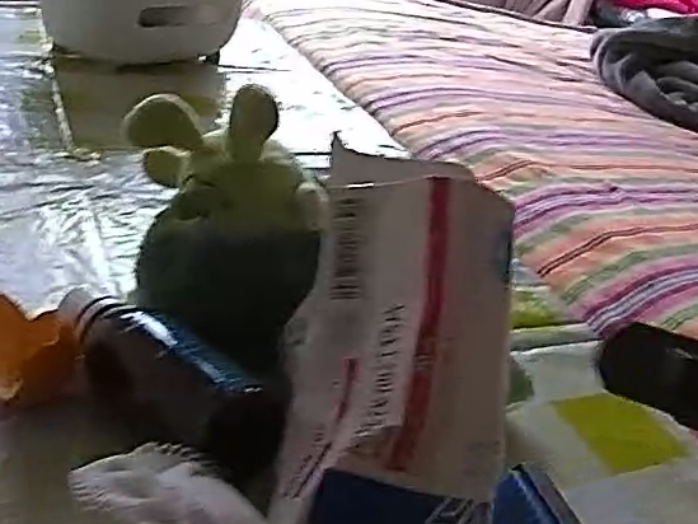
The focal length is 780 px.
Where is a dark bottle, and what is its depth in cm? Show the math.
Pixel: (153, 373)
Endpoints: (137, 429), (196, 337)
Apparent span = √((196 - 137)² + (429 - 337)²) = 109 px
Actual span ≈ 4.0 cm
Depth = focal length × actual span / apparent span = 780 × 4.0 / 109 = 28.6 cm
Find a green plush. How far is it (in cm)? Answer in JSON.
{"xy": [230, 258], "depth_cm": 31.6}
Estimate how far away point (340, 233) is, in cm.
27.1
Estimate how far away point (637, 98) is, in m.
0.989
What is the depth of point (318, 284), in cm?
27.2
